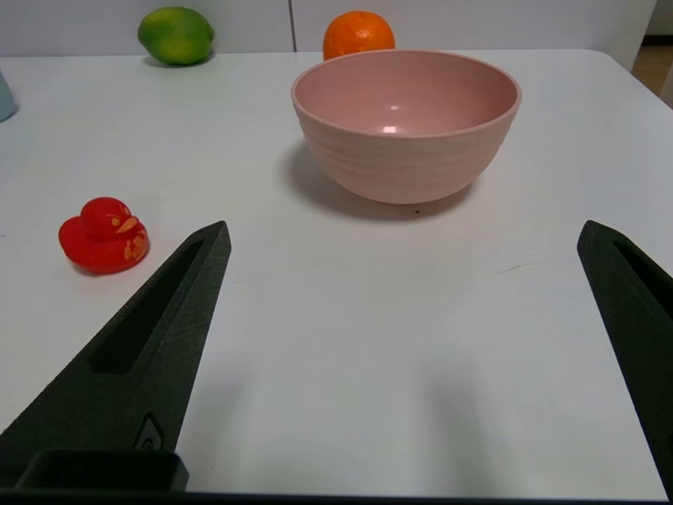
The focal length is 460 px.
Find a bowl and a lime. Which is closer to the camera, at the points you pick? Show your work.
Bowl: at (407, 111), depth: about 37.9 cm
Lime: at (174, 29), depth: about 53.0 cm
Compare the depths: 37.9 < 53.0
Answer: bowl
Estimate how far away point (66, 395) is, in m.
0.069
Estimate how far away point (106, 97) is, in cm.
49.0
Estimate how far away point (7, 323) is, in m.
0.251
